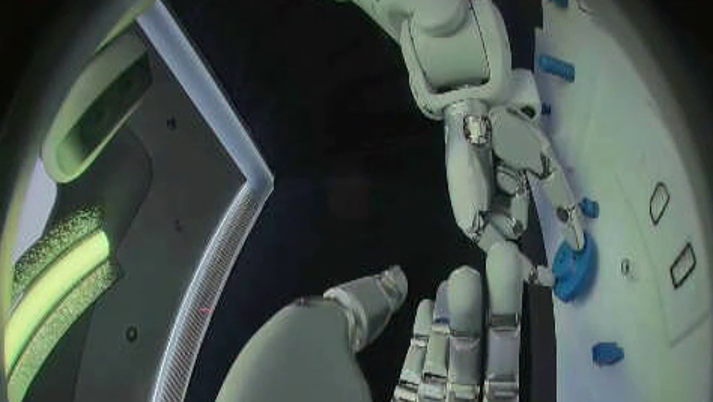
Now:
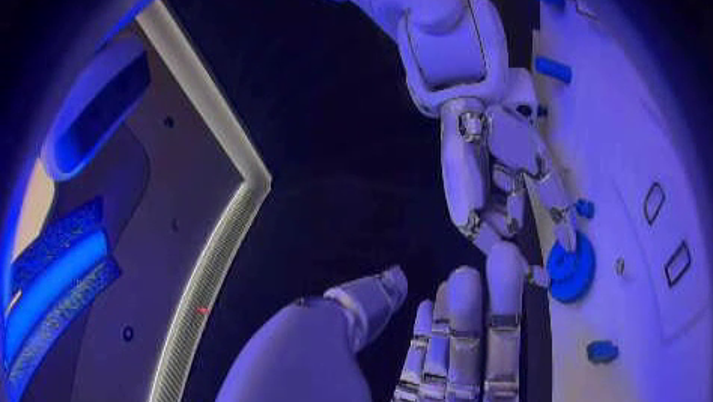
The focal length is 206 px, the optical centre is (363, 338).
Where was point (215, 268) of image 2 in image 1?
[218, 268]
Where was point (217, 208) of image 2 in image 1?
[219, 208]
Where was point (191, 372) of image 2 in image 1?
[194, 372]
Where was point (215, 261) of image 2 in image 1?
[218, 261]
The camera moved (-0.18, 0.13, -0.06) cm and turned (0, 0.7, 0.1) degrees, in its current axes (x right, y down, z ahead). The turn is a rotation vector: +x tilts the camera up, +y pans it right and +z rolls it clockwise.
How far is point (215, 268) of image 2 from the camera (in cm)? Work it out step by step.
In image 1: (218, 268)
Lens distortion: too large to triangulate
Depth ≈ 119.1 cm
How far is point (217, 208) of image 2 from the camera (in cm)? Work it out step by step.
In image 1: (219, 208)
Lens distortion: too large to triangulate
Depth ≈ 120.3 cm
